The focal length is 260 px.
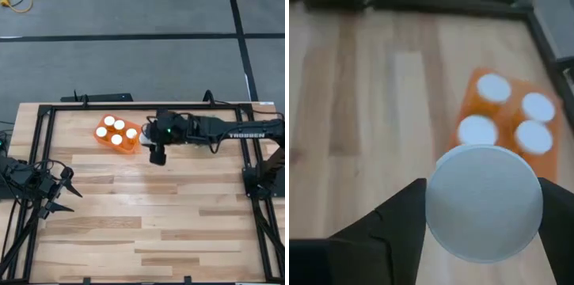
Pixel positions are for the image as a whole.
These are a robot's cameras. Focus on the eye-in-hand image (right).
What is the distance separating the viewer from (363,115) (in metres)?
0.364

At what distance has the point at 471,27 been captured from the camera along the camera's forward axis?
500 mm

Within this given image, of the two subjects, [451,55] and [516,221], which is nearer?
[516,221]

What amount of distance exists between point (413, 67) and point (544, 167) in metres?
0.255

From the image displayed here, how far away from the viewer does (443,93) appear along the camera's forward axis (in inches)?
15.93

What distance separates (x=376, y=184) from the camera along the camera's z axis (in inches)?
12.54

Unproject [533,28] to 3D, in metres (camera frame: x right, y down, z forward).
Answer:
(0.215, -0.240, 0.523)

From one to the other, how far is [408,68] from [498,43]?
0.637 ft

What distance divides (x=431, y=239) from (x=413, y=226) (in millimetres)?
229

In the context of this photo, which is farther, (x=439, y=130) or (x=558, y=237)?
(x=439, y=130)

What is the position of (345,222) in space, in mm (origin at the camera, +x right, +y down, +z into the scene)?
(-94, 89, 292)

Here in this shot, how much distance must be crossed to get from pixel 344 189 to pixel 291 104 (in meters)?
0.145

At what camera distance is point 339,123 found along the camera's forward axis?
355mm

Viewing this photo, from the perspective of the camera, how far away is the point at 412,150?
0.347 m

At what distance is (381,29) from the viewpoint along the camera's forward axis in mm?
458

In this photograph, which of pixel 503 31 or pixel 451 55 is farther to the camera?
pixel 503 31

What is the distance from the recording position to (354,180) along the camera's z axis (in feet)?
1.041

